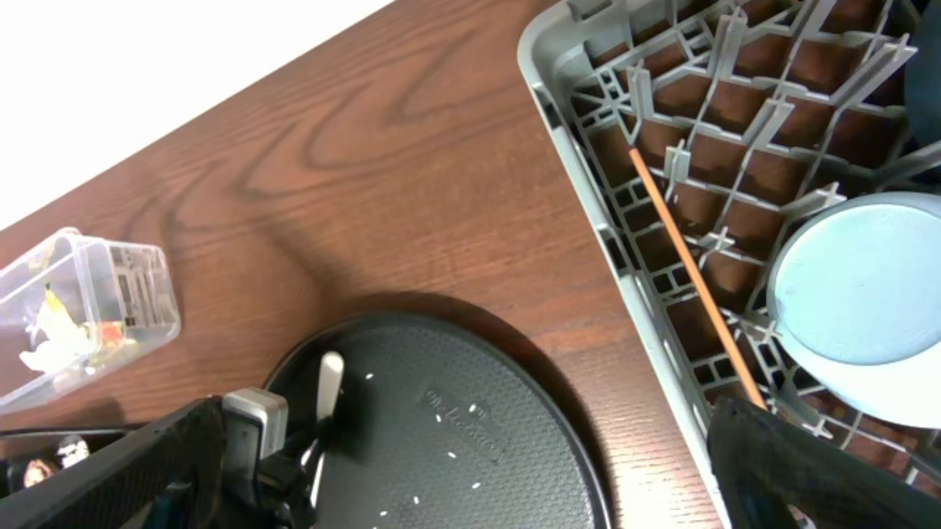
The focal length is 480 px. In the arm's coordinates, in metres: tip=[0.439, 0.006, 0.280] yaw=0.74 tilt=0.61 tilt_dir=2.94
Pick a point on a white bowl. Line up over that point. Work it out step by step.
White bowl: pixel (854, 281)
Spot straight below the gripper: (613, 329)
Offset right in the image ≈ 0.123 m
Offset up in the image ≈ 0.035 m
Image right, in the arm's axes = (cos(yaw), sin(yaw)) = (cos(0.74), sin(0.74)) = (0.738, 0.674)
Image up, in the arm's axes = (-sin(yaw), cos(yaw)) = (-0.674, 0.738)
Move = offset right × image right + offset up × image up = 0.123 × (0.738, 0.674) + 0.035 × (-0.674, 0.738) = (0.067, 0.109) m
Goal = tip + move = (0.439, 0.006) + (0.067, 0.109) = (0.506, 0.115) m
Distance to move = √(0.067² + 0.109²) = 0.128 m
Lined up before the move (within 0.02 m)? 0.128 ≥ 0.02, so no
